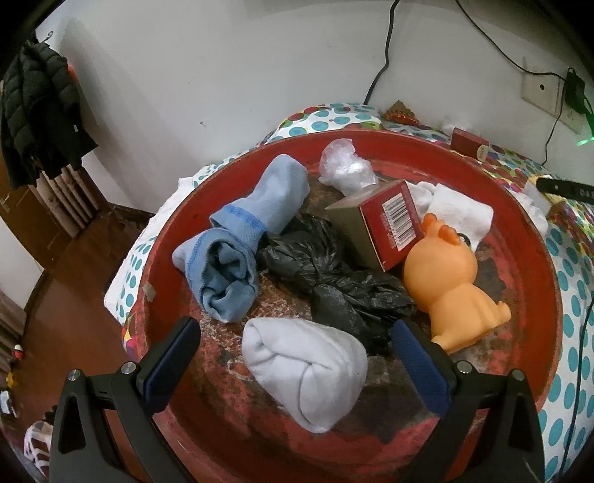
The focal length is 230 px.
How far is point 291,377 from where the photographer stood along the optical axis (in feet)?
0.27

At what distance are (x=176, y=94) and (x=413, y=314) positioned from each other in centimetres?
72.7

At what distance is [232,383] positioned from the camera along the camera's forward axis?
0.12 metres

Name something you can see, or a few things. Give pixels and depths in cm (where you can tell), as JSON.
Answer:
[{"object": "clear bag", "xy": [345, 167]}, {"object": "white rolled sock", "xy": [304, 368], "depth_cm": 8.0}, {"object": "red round basin", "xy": [535, 238]}, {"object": "orange toy", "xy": [453, 286], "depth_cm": 9.7}, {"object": "red carton", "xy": [386, 223], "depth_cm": 12.3}, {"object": "blue sock", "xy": [238, 245], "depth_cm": 13.2}]

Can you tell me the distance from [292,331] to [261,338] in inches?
0.58

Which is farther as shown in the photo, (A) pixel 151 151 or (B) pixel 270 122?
(A) pixel 151 151

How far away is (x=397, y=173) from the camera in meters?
0.23

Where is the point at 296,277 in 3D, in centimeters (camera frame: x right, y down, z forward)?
(0.0, 1.5, 13.6)

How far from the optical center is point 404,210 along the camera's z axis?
0.13m

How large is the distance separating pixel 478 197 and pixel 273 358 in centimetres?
23.7

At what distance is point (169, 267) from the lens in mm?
164

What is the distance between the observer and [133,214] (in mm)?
1340

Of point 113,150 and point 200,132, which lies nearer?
point 200,132

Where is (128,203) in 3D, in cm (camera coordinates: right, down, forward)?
(-120.0, -35.3, 129.3)

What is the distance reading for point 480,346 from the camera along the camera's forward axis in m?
0.11

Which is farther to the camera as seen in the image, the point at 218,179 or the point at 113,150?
the point at 113,150

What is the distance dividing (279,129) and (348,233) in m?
0.28

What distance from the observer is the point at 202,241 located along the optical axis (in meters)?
0.13
